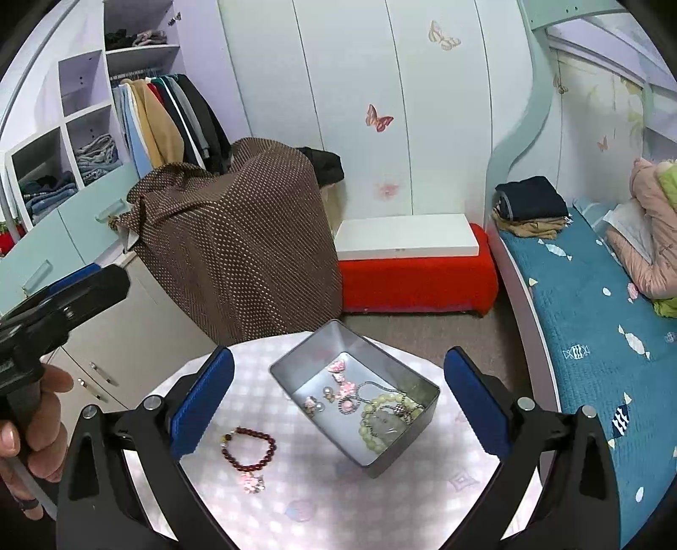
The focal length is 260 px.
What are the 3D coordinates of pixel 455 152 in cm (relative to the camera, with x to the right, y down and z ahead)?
(53.2, -55.9, 100.5)

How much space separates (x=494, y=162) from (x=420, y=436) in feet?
3.887

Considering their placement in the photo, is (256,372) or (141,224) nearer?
(256,372)

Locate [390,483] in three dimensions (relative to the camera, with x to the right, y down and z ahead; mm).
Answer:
(50, 199, 187)

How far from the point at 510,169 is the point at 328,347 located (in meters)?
1.193

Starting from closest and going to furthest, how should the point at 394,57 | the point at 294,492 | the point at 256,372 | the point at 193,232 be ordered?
1. the point at 294,492
2. the point at 256,372
3. the point at 193,232
4. the point at 394,57

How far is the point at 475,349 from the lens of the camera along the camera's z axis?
3.309ft

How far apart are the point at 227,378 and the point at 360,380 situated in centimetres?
22.0

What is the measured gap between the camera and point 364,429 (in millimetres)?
238

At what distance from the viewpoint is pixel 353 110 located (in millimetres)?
993

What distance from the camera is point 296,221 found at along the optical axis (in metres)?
0.809

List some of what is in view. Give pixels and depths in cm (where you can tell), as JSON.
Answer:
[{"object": "green bead bracelet", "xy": [366, 430]}, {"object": "brown dotted cloth", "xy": [240, 237], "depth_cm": 59.7}, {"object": "blue cover", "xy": [601, 339]}, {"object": "white board", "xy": [408, 236], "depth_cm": 109.8}]

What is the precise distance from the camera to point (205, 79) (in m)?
0.886

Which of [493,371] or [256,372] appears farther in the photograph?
[493,371]

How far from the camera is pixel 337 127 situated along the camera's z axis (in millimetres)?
1059

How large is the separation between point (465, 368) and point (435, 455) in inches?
7.30

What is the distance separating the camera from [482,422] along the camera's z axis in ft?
0.227

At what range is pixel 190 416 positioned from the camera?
66 mm
